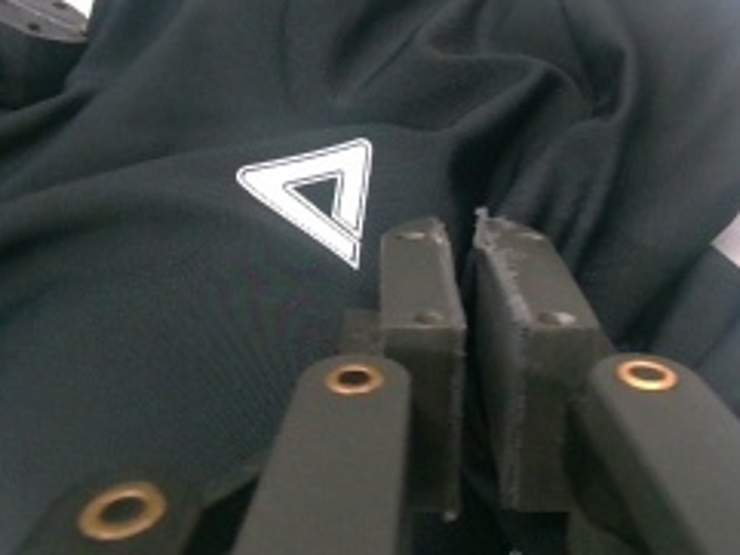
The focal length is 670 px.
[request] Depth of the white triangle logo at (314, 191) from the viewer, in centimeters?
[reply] ~13.9 cm
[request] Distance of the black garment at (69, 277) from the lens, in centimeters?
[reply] ~14.1 cm
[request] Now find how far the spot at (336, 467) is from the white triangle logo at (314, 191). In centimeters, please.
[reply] ~8.5 cm
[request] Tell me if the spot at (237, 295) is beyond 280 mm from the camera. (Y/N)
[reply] N
